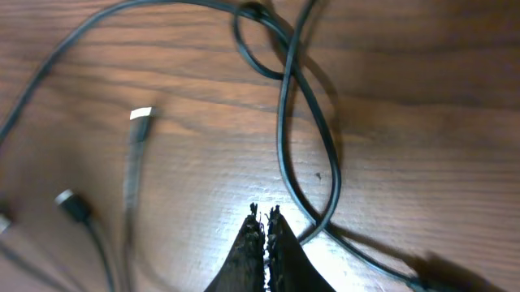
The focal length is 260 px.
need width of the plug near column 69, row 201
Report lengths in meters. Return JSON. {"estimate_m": 0.016}
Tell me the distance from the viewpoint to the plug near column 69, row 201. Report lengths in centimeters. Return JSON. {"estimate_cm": 20.9}
